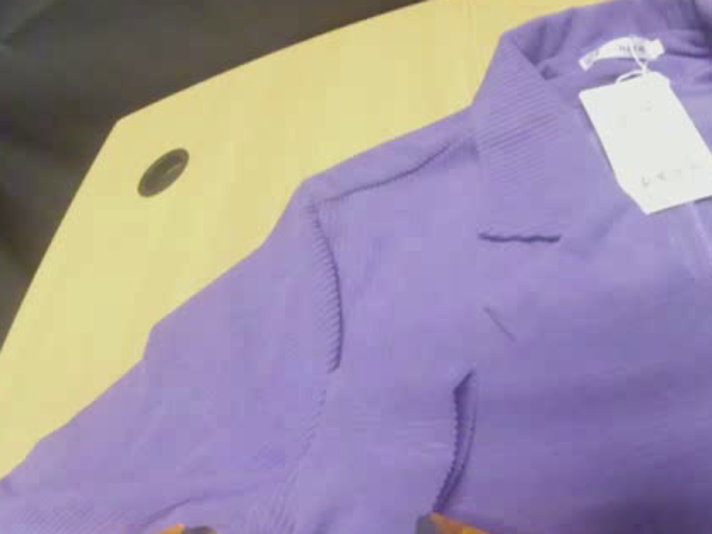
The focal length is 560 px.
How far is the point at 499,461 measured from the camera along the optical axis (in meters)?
0.176

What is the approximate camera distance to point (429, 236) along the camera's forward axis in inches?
10.08

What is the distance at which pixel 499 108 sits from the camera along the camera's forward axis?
0.261 meters

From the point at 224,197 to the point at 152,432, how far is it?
19.1 centimetres

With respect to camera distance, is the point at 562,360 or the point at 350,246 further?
the point at 350,246

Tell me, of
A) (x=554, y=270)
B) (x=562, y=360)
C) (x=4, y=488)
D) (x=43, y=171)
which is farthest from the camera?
(x=43, y=171)

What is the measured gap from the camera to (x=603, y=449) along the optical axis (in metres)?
0.160

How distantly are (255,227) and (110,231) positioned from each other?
6.37 inches

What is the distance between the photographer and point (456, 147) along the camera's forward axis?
27.4 centimetres

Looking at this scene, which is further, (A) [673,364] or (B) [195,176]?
(B) [195,176]

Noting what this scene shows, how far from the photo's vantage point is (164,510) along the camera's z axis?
21.4 cm

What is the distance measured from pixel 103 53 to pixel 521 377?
0.546 meters

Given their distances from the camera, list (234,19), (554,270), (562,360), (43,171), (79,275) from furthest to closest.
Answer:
(43,171), (234,19), (79,275), (554,270), (562,360)

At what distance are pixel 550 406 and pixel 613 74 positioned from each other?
20.4 cm

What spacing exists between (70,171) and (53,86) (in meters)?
0.143

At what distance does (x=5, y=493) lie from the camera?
0.825 feet

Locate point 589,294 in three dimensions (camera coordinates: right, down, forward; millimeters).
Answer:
(92, 12, 201)

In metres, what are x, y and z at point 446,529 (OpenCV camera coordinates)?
(0.026, 0.080, 0.131)

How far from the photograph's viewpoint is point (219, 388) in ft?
0.814

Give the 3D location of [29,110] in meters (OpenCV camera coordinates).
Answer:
(-0.409, -0.233, 0.584)

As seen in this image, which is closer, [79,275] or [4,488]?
[4,488]

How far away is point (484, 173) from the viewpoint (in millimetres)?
256

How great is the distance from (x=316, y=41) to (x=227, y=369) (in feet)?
1.190
